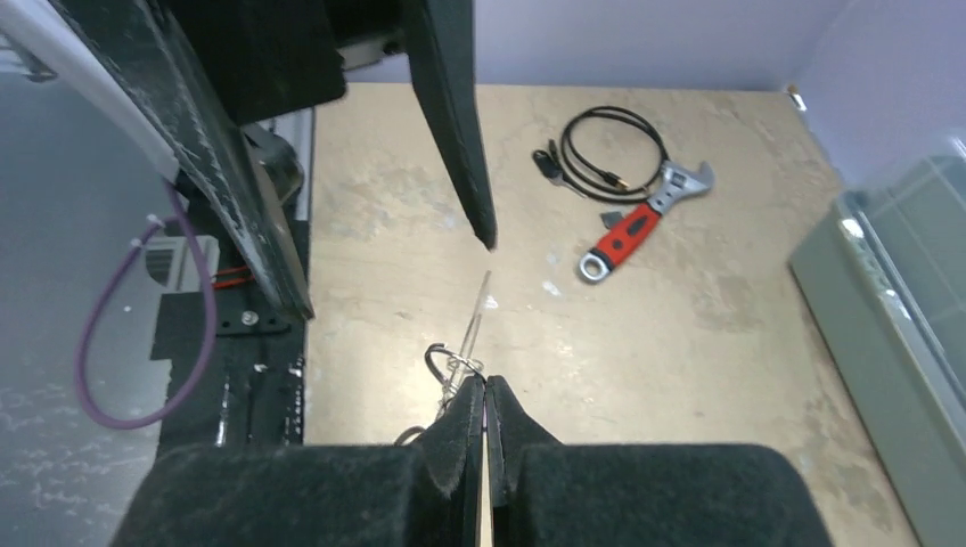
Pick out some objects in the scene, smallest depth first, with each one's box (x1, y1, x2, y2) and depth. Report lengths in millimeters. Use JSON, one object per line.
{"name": "black cable", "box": [545, 106, 669, 205], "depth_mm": 614}
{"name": "red adjustable wrench", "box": [578, 161, 715, 284], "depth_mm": 618}

